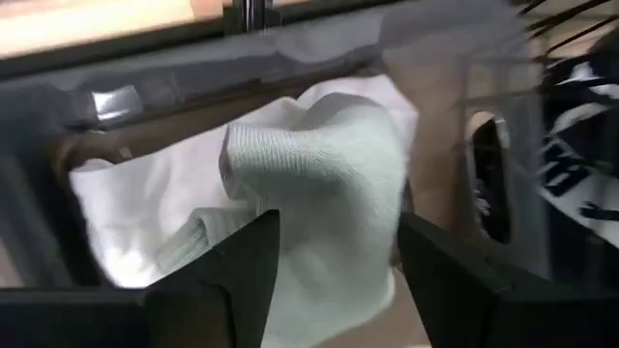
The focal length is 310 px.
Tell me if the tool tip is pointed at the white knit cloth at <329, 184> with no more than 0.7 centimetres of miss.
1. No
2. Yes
1
